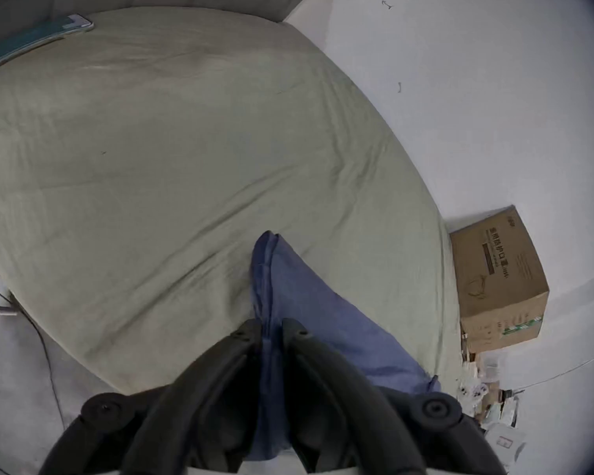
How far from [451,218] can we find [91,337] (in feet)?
5.034

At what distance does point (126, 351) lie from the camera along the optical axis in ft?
0.316

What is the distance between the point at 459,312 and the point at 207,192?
116.3cm

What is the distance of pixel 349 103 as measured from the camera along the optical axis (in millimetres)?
598

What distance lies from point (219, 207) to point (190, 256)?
2.02 inches

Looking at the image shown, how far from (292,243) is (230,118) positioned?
0.523 ft

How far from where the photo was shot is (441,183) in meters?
1.058

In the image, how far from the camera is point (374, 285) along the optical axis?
321 millimetres

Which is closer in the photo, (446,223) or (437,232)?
(437,232)

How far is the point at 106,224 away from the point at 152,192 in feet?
0.142

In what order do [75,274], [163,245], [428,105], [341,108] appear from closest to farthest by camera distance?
[75,274], [163,245], [341,108], [428,105]

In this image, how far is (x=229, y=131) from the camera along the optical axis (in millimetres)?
218

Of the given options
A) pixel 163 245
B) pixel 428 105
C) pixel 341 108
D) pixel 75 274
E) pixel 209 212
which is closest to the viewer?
pixel 75 274

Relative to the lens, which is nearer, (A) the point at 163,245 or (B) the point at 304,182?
(A) the point at 163,245

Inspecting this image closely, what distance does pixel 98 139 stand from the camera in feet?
0.377

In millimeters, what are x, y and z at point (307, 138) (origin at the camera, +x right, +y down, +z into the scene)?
(19, -154, 327)

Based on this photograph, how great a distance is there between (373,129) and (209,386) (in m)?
0.793

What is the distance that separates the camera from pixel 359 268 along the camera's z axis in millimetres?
304

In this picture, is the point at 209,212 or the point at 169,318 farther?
the point at 209,212

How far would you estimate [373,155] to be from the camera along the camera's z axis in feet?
1.760

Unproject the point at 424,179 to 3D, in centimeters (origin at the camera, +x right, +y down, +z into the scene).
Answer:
(70.7, -30.6, 107.8)

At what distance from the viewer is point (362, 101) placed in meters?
0.767

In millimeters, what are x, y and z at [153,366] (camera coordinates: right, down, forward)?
(-86, 82, 105)
